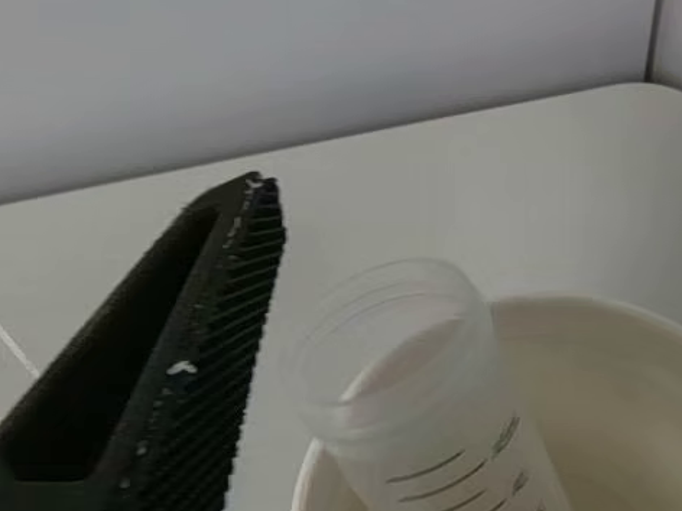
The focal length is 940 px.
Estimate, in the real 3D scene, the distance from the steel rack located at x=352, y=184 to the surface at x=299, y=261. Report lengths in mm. I can't tell, because I don't see any steel rack.
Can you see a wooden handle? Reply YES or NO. NO
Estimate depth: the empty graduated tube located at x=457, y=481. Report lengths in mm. 144 millimeters
